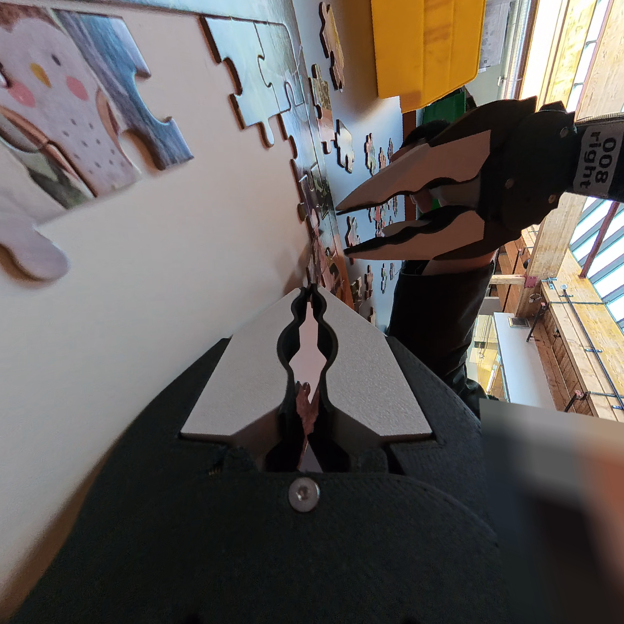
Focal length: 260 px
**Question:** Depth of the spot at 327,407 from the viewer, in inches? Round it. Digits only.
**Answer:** 3

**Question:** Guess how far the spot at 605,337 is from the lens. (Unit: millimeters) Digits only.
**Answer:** 4591

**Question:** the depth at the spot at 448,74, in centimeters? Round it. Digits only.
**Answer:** 28

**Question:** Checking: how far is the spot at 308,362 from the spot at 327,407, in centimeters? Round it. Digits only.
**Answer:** 10

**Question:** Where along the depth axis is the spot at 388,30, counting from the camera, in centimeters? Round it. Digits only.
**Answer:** 27

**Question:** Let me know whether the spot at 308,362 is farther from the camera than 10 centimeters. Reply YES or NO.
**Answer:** YES.

